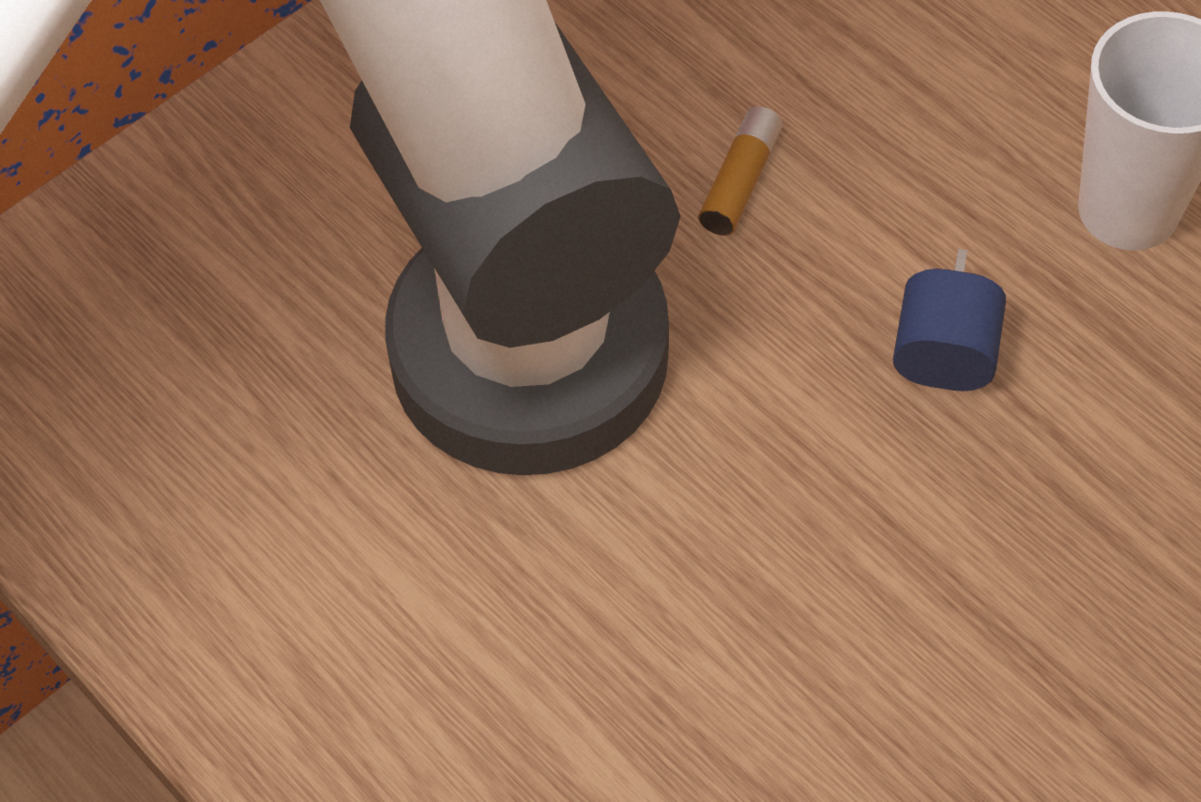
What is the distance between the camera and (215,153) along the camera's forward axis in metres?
1.088

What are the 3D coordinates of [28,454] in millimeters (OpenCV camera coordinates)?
(-252, 24, 1004)

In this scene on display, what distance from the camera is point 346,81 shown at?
1109 mm

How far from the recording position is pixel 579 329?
953 mm

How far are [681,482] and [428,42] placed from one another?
290 millimetres

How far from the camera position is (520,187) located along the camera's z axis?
2.773 feet

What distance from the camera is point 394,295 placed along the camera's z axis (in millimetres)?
1003

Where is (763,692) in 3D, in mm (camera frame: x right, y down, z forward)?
(67, 120, 937)

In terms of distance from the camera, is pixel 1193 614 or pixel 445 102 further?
pixel 1193 614

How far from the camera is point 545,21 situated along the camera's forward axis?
2.655 feet

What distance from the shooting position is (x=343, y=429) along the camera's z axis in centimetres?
100.7

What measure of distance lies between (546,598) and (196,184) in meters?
0.276

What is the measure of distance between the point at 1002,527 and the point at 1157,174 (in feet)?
0.549

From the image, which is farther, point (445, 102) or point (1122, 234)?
point (1122, 234)

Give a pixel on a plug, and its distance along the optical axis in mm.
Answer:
(950,329), 980 mm

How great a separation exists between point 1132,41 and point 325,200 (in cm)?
37.5

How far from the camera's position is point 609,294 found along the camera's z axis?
91.1 centimetres

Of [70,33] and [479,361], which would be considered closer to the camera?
[479,361]
